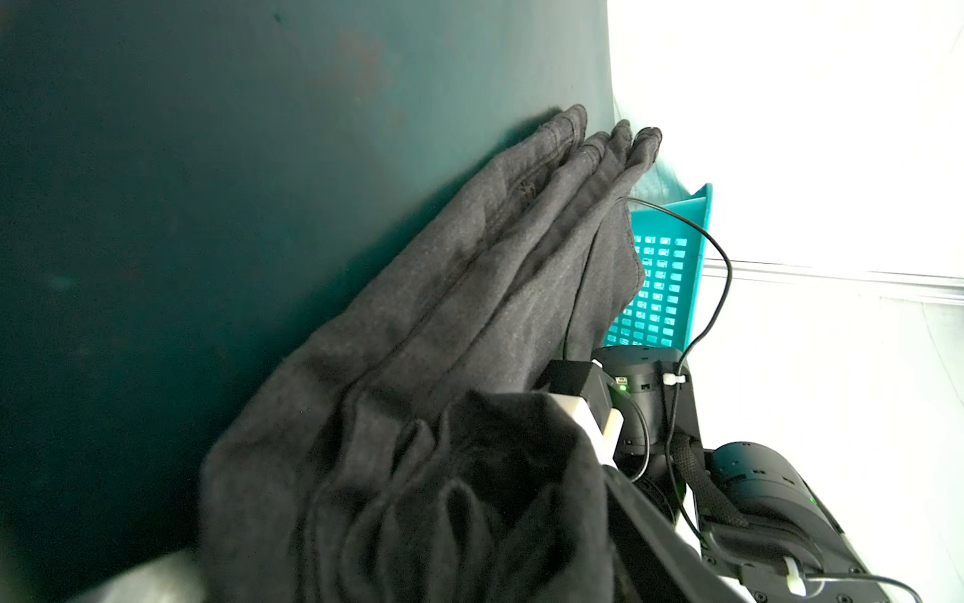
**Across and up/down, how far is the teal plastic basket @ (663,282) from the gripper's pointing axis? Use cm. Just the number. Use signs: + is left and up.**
[-19.1, -5.9]

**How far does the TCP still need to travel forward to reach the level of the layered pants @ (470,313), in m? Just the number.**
0.036

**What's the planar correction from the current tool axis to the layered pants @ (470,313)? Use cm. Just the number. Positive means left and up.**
[0.3, 3.2]

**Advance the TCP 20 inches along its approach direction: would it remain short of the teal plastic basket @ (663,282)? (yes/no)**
No.

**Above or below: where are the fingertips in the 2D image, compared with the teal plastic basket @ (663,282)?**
Below.

